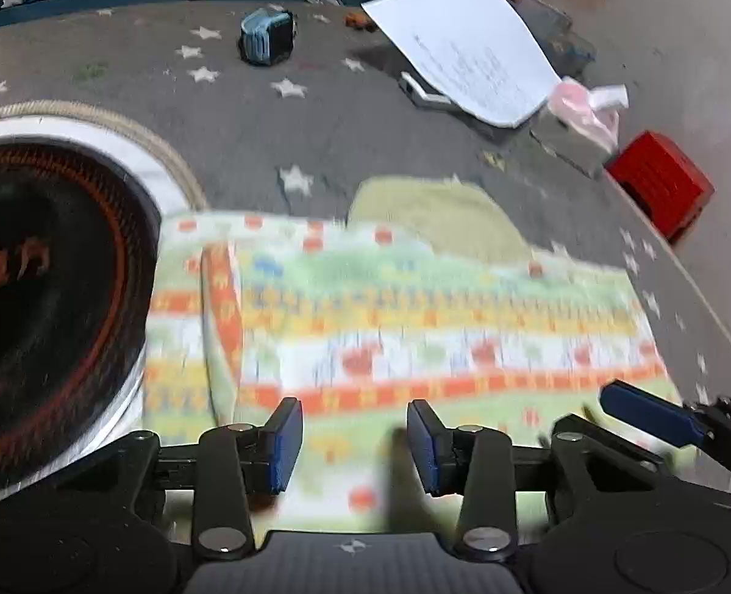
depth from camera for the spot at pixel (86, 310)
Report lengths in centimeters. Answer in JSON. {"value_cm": 18.3}
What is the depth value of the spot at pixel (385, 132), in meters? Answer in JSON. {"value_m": 0.345}
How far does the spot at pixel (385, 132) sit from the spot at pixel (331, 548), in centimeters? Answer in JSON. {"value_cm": 33.3}
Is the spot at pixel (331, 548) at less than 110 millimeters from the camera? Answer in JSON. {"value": true}
